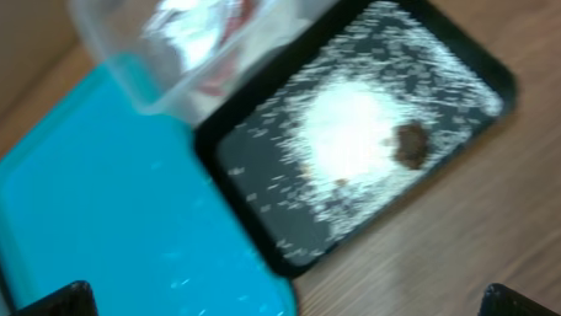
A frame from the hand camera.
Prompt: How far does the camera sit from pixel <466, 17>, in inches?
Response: 15.1 inches

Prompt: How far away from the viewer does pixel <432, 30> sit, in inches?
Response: 15.3 inches

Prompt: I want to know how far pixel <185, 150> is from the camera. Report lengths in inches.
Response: 18.4 inches

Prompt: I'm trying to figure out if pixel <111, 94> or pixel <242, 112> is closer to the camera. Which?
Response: pixel <242, 112>

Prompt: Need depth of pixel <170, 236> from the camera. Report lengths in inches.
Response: 17.8 inches

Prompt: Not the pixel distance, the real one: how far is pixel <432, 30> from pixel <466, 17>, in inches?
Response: 1.4 inches

